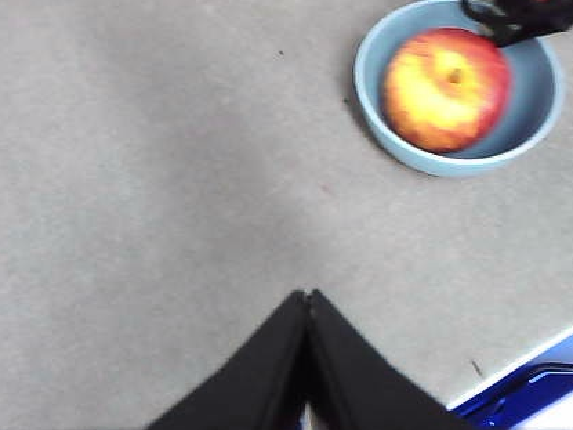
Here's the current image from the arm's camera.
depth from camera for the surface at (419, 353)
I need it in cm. The surface at (419, 353) sits about 37.0cm away.
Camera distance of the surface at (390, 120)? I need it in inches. It's roughly 15.2in from the lens.
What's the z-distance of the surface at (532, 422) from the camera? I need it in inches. Its depth is about 14.9in.
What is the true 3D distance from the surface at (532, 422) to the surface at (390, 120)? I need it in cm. About 19.9cm apart.
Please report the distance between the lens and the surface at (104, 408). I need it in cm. I'd say 36.9cm.
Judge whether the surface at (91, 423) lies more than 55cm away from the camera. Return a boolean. False
